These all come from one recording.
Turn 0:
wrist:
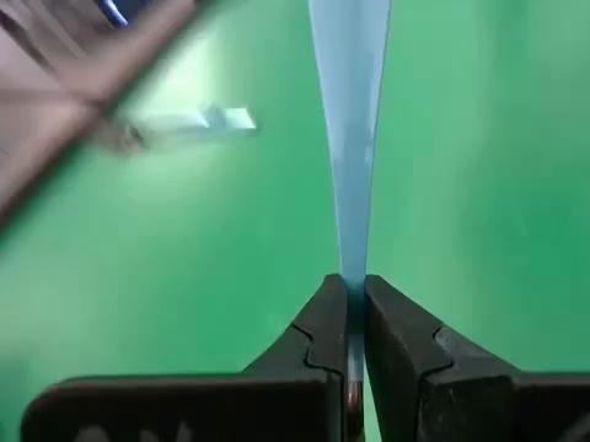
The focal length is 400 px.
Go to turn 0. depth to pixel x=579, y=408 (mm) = 34
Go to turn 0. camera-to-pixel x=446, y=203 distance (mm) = 253
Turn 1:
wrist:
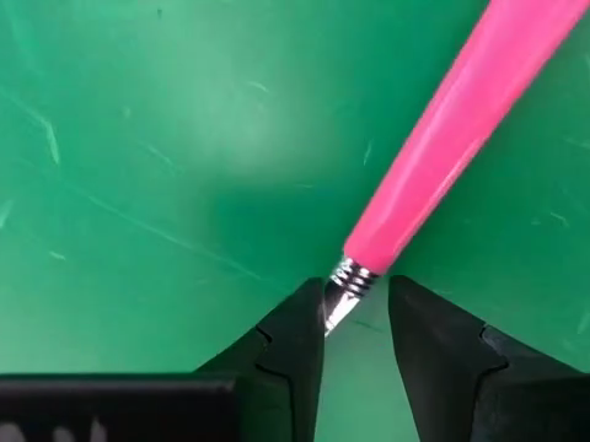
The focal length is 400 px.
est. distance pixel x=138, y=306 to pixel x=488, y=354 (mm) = 105
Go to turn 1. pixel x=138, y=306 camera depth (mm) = 129
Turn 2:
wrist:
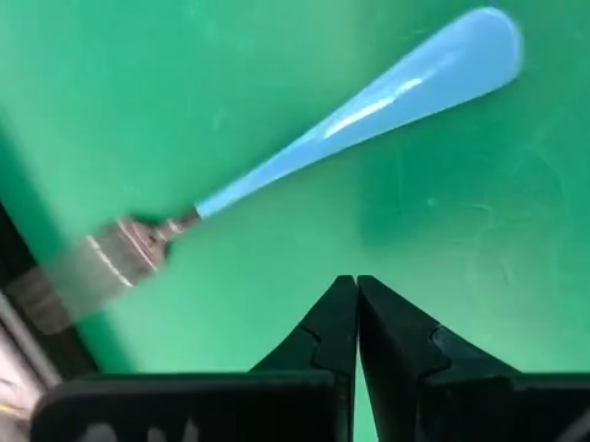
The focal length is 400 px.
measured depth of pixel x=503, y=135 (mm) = 92
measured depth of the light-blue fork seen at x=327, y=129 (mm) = 101
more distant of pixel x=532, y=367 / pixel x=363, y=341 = pixel x=532, y=367
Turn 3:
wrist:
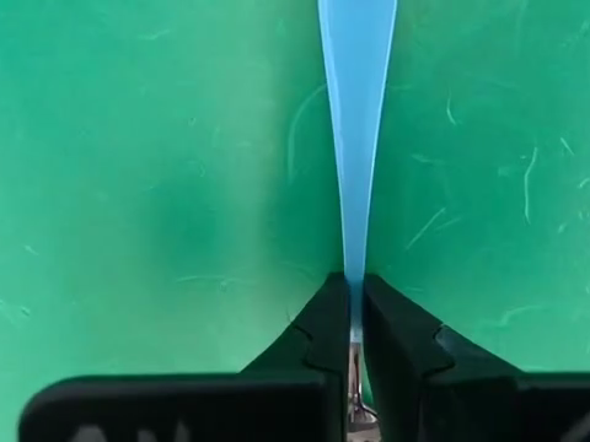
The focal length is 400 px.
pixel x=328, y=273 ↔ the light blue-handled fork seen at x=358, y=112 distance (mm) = 37
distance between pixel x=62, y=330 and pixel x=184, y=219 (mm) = 44
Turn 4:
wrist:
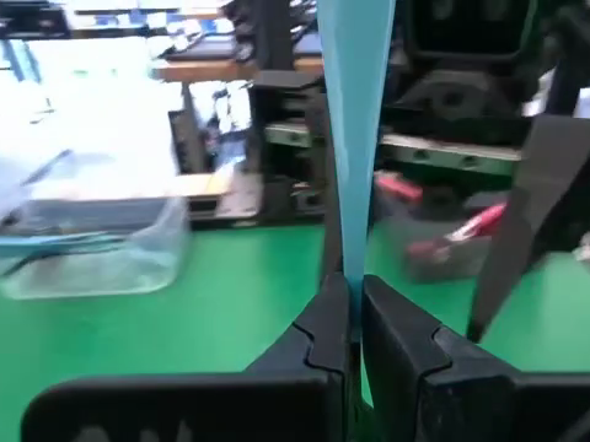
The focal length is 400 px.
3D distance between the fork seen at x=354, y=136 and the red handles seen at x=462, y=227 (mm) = 401
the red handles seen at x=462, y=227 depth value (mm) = 444
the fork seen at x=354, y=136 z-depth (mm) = 86
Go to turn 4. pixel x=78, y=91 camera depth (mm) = 3847
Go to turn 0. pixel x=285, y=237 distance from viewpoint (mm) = 285
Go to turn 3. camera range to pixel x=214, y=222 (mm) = 88
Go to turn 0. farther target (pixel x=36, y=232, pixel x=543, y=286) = pixel x=36, y=232
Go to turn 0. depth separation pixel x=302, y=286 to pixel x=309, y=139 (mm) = 83
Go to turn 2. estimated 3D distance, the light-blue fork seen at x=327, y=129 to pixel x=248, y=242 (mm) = 45
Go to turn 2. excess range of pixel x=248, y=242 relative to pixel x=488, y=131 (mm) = 33
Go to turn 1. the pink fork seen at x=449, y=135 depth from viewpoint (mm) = 89
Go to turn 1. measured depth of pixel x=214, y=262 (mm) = 121
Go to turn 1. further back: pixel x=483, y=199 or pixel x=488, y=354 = pixel x=483, y=199
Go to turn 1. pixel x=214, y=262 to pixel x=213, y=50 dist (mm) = 59
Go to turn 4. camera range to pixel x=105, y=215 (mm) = 565
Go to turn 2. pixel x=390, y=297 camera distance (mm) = 89
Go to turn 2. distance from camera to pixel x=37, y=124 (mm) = 130
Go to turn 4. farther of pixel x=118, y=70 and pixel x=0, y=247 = pixel x=118, y=70
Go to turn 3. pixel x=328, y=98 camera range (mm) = 81
